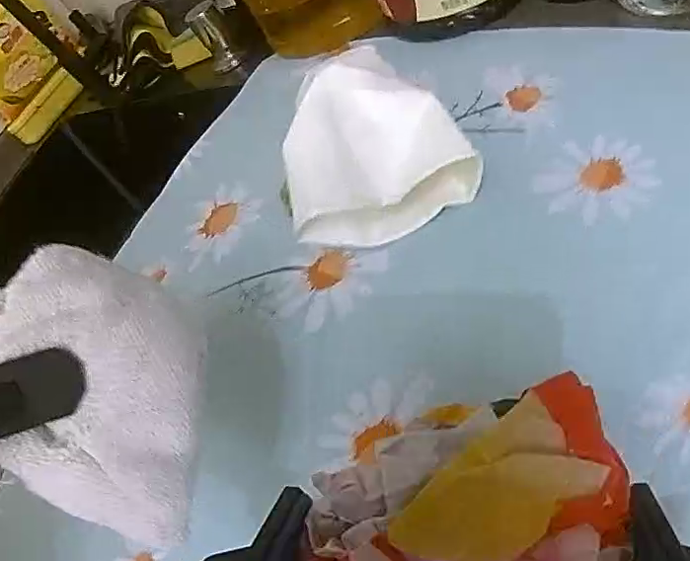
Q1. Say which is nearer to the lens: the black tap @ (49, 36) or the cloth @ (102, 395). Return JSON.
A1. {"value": "cloth"}

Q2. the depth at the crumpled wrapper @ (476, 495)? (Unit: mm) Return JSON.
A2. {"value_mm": 82}

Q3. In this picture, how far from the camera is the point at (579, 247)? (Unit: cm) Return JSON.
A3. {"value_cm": 22.8}

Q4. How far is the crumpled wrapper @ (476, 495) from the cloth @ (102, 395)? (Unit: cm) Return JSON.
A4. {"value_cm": 11.0}

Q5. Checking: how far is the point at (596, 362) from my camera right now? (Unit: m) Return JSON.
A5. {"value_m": 0.197}

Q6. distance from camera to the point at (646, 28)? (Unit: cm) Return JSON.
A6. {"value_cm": 29.0}

